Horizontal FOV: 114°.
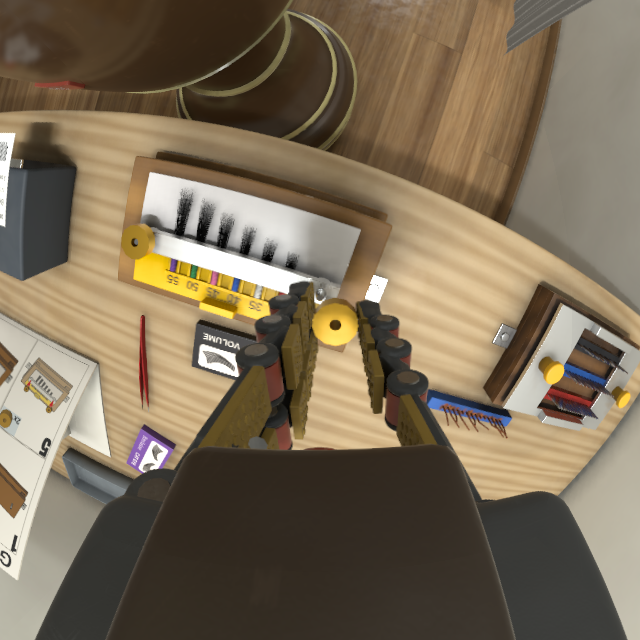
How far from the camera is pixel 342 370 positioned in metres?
0.320

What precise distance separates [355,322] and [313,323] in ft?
0.076

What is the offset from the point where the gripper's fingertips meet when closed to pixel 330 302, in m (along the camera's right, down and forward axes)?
(-0.003, -0.015, 0.007)

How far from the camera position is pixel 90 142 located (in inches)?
9.16

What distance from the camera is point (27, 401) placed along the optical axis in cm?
27.0

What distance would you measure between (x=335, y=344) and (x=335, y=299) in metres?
0.026

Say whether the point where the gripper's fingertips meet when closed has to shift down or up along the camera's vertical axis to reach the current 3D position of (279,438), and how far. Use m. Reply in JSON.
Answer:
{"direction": "down", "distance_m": 0.038}

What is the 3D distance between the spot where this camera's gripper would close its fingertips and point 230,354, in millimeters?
170

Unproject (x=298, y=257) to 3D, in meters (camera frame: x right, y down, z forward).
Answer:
(-0.015, -0.045, 0.225)

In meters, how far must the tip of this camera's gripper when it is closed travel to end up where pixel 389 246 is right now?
0.133

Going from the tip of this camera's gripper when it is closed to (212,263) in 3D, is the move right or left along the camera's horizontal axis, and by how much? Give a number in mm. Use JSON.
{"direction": "left", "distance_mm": 85}

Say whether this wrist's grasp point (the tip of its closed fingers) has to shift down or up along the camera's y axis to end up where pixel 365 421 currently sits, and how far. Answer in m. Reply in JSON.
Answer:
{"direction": "down", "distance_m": 0.108}

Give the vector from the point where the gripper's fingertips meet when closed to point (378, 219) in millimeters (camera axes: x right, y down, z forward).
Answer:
(35, -81, 60)

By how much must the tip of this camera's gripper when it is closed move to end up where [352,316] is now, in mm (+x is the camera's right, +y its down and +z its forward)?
(9, -8, 6)

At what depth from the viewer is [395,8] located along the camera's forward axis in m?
0.690

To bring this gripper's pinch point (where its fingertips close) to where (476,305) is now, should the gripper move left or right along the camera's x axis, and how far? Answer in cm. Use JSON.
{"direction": "right", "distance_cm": 14.4}

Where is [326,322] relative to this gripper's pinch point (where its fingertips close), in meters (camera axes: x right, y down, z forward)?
(-0.005, -0.004, 0.008)

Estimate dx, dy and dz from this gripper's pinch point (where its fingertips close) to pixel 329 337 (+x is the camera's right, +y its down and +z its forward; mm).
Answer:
(-3, 4, 12)

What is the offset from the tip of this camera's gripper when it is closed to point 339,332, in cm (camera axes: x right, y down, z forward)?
(0.2, 0.1, 1.1)
